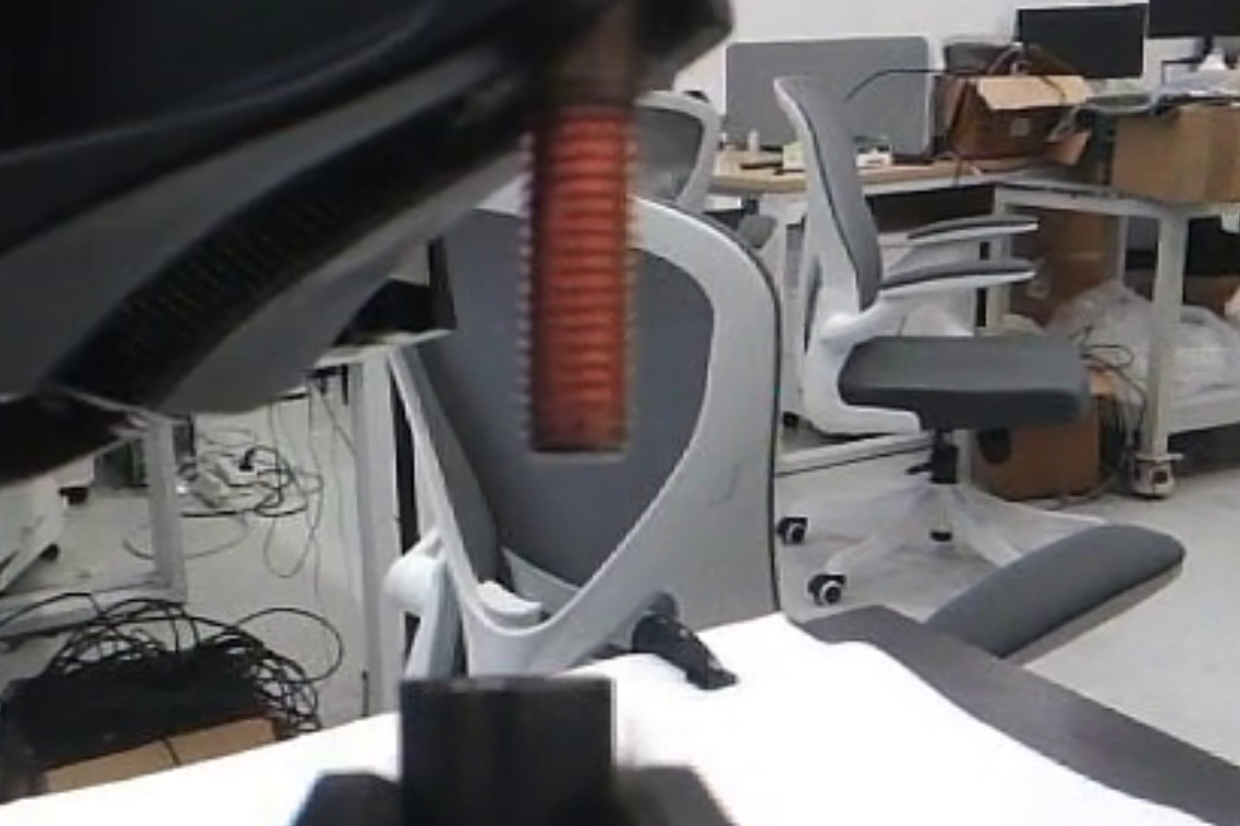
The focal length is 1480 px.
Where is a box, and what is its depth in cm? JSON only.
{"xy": [1184, 155], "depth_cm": 308.7}
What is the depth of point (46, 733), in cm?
195.0
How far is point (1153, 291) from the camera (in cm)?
328.8
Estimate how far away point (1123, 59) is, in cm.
538.9
